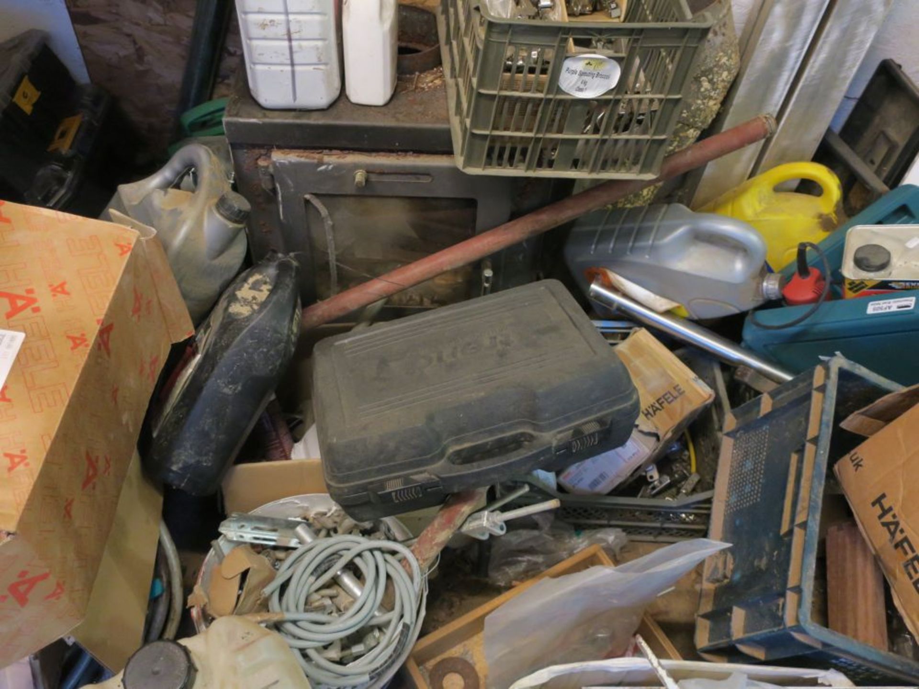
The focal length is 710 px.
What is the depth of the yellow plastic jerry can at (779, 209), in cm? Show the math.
Edge pixels: (701, 210), (842, 192)
Physical size ~ 34.6 cm
Size in pixels = sqrt((842 - 701)**2 + (210 - 192)**2) = 142 px
Distance = focal length * physical size / size in pixels = 710 * 34.6 / 142 = 173.0 cm
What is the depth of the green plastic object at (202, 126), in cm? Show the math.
Edge pixels: (170, 154), (227, 98)
Physical size ~ 21.2 cm
Size in pixels = sqrt((227 - 170)**2 + (154 - 98)**2) = 80 px
Distance = focal length * physical size / size in pixels = 710 * 21.2 / 80 = 188.2 cm
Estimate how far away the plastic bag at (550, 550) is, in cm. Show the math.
Edge pixels: (487, 572), (624, 533)
Physical size ~ 32.0 cm
Size in pixels = sqrt((624 - 487)**2 + (572 - 533)**2) = 142 px
Distance = focal length * physical size / size in pixels = 710 * 32.0 / 142 = 160.0 cm
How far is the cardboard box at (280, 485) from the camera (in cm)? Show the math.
Edge pixels: (221, 493), (322, 472)
Physical size ~ 20.6 cm
Size in pixels = sqrt((322 - 221)**2 + (493 - 472)**2) = 103 px
Distance = focal length * physical size / size in pixels = 710 * 20.6 / 103 = 142.0 cm
